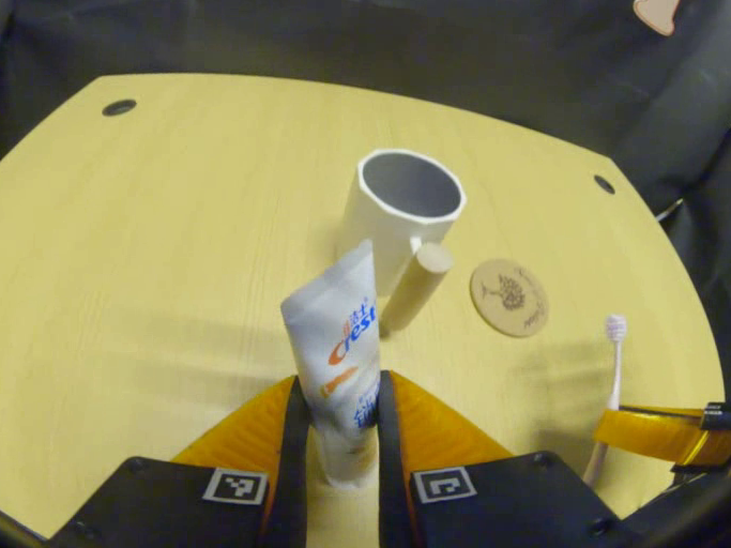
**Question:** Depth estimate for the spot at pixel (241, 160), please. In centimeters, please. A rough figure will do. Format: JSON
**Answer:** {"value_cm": 33}

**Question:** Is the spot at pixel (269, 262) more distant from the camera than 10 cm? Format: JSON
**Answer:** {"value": true}

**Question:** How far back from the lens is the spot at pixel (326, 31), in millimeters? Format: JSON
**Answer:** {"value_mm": 445}

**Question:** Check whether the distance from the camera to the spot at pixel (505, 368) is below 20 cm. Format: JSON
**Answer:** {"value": false}

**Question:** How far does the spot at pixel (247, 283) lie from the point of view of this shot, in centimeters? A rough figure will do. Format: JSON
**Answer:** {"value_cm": 25}

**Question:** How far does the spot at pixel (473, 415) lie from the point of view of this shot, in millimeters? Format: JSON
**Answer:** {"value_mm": 223}

